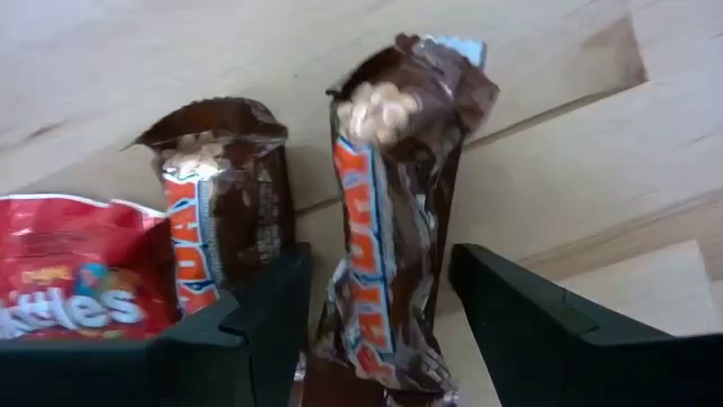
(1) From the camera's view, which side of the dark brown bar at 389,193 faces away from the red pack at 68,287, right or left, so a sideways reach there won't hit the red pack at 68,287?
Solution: right
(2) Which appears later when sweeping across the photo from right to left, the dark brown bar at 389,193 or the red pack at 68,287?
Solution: the red pack
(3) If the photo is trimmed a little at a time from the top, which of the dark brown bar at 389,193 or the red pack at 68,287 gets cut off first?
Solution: the dark brown bar
